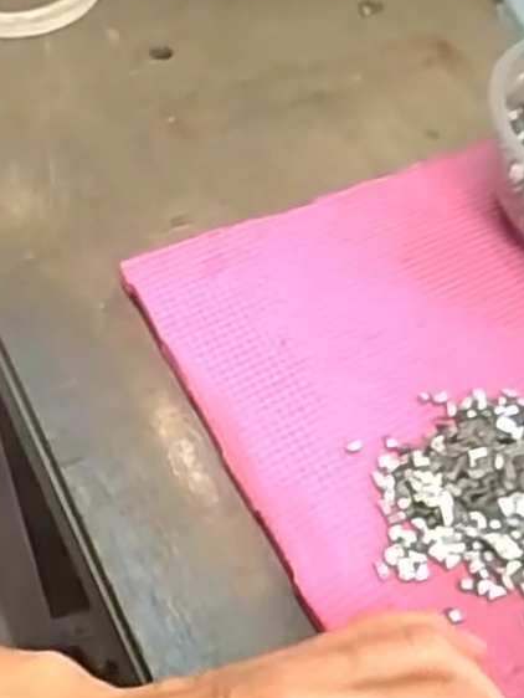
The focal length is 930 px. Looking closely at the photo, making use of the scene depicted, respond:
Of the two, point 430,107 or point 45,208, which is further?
point 430,107

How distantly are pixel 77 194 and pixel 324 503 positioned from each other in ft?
0.63

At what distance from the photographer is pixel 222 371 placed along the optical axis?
0.38 metres

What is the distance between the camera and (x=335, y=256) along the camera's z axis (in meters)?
0.42

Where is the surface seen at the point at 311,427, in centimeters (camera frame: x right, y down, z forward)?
(1.9, 3.1, 36.6)

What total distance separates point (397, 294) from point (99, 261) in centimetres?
13.3

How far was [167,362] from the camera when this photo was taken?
383 millimetres

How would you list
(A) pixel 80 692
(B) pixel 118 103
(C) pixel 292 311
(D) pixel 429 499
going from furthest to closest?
1. (B) pixel 118 103
2. (C) pixel 292 311
3. (D) pixel 429 499
4. (A) pixel 80 692

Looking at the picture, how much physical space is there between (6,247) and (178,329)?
0.307ft

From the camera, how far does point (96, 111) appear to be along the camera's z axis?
0.46 m

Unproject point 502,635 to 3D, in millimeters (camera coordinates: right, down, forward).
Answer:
(83, 99, 327)

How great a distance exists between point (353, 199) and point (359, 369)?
9.4cm

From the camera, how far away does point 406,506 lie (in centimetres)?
34.6

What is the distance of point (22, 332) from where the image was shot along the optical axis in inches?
15.36

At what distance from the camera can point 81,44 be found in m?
0.50

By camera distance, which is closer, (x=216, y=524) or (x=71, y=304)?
(x=216, y=524)

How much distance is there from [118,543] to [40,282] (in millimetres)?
128

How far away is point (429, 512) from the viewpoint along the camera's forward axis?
1.132ft

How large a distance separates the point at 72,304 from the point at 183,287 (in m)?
0.05

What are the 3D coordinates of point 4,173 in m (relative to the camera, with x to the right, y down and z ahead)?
(-0.122, -0.083, 0.439)

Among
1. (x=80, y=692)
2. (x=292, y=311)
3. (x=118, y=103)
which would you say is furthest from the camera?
(x=118, y=103)

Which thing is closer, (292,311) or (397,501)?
(397,501)

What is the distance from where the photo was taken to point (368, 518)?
0.34 metres
